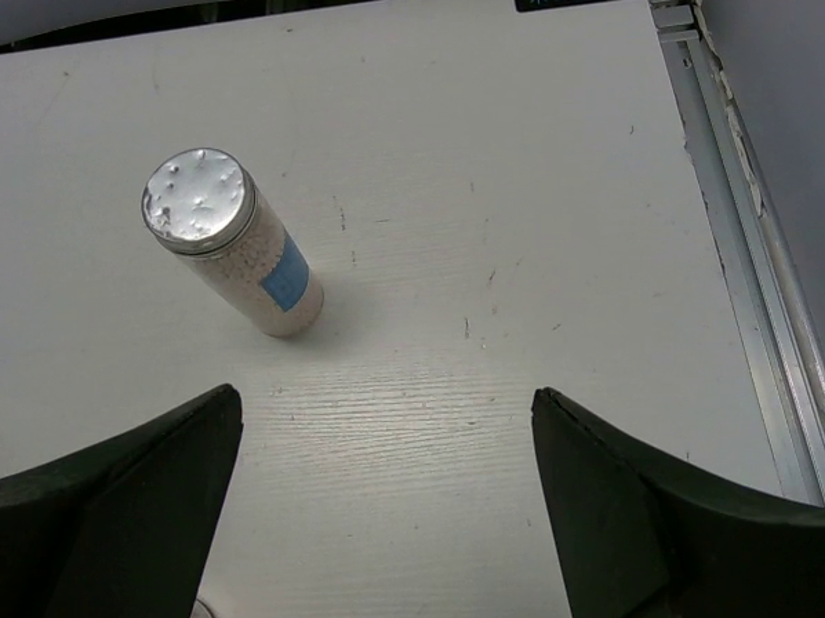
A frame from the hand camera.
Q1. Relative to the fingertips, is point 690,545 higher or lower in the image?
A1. lower

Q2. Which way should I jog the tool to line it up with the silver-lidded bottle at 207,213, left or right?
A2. left

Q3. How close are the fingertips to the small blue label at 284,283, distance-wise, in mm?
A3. 210mm

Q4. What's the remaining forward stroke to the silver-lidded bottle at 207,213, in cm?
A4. 13.8cm

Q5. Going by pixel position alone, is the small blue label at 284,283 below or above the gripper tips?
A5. above

